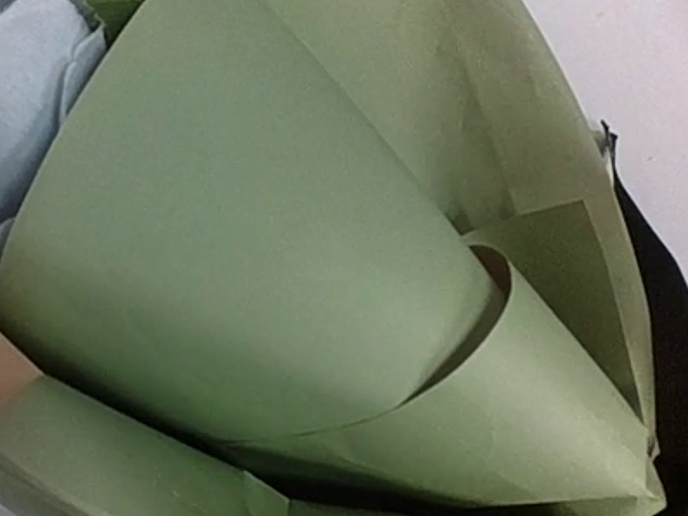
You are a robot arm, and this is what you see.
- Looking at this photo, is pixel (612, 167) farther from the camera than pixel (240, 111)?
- yes
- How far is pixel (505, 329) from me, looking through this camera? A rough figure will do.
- 4 inches
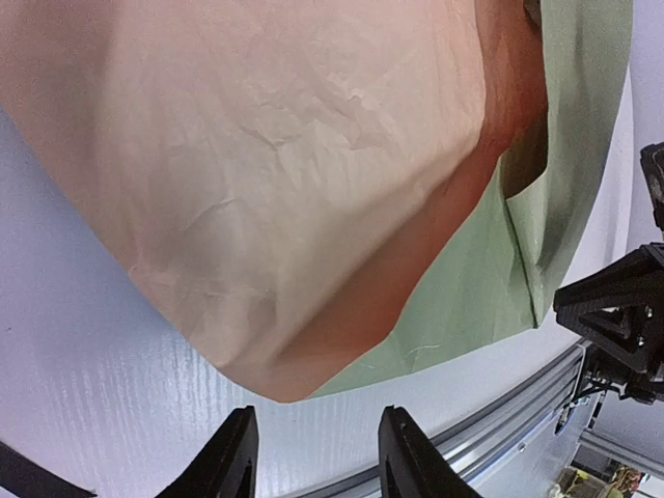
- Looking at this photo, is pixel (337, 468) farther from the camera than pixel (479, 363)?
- no
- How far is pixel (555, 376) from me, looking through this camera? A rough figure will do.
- 13 inches
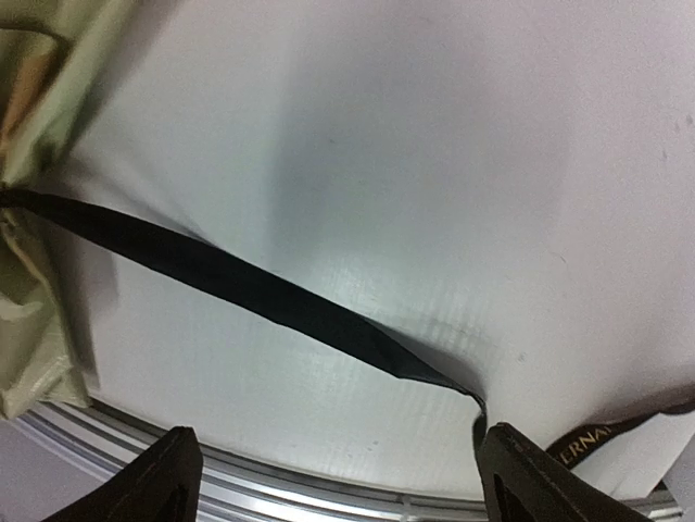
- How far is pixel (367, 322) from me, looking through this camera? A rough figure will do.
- 8 inches
